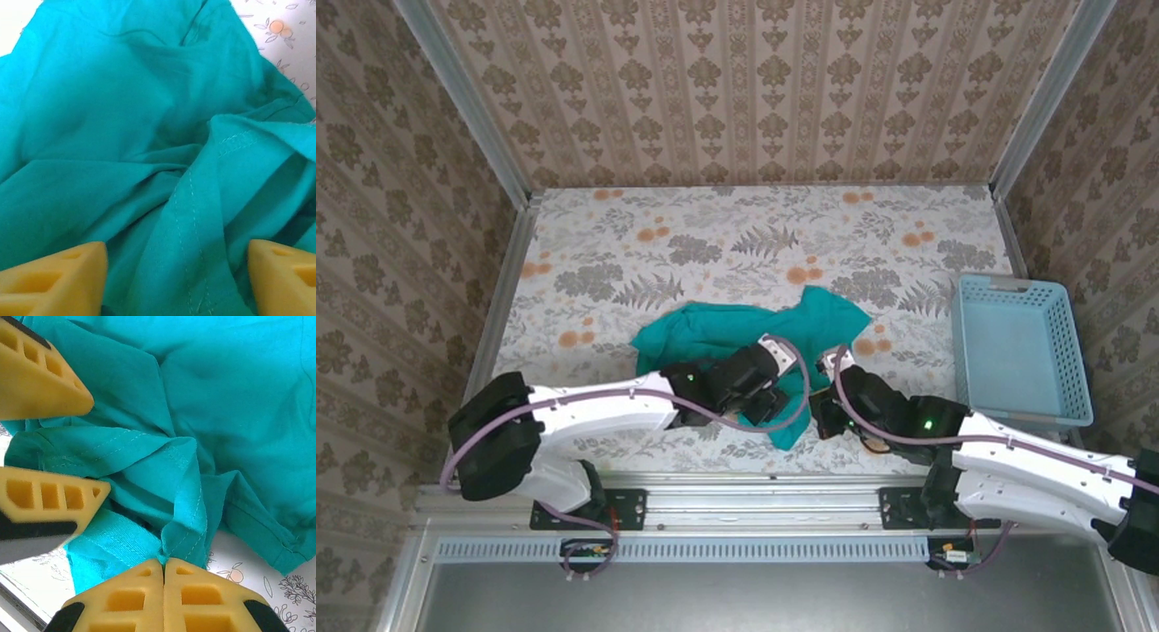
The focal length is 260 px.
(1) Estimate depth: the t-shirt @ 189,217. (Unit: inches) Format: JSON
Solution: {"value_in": 4}
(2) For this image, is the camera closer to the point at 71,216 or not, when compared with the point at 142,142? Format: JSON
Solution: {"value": true}
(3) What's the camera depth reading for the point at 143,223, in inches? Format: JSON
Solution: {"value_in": 5}
